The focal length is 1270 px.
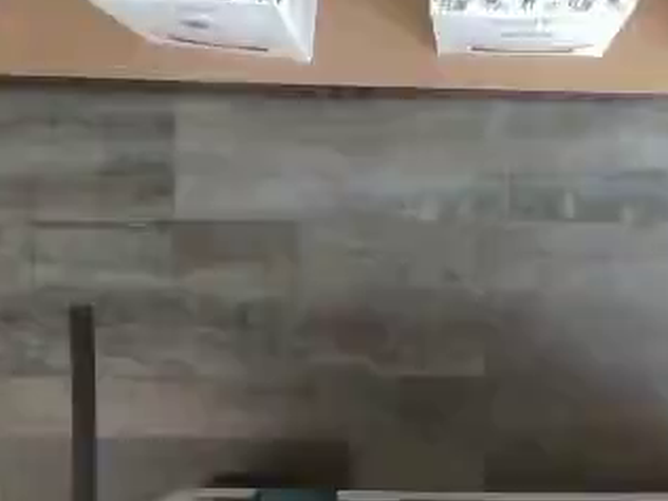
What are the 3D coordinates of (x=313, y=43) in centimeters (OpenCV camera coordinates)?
(-1.4, -15.0, 92.9)

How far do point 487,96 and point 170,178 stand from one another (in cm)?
25.8

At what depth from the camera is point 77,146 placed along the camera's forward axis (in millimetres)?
1027

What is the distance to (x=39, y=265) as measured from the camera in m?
1.030

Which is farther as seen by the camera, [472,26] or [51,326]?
[51,326]

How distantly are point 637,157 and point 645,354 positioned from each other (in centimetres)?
15.3

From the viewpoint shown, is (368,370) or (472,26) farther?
(368,370)

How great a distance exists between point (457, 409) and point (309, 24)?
318 millimetres

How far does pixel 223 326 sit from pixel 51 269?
5.62 inches

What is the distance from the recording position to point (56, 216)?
102.9 cm

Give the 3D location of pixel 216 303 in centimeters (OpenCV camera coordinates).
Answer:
(-9.2, 4.2, 101.4)

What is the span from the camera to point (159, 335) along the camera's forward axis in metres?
1.019

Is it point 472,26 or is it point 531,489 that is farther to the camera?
point 531,489

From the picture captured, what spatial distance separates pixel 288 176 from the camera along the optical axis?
1007mm

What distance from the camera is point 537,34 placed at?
808 millimetres

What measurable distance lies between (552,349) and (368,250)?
164 mm

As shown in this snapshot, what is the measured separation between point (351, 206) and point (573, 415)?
9.39 inches

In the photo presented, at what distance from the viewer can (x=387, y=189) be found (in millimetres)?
998

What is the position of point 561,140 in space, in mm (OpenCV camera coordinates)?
(177, -86, 981)

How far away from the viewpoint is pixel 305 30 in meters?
0.880

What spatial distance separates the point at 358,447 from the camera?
3.283ft
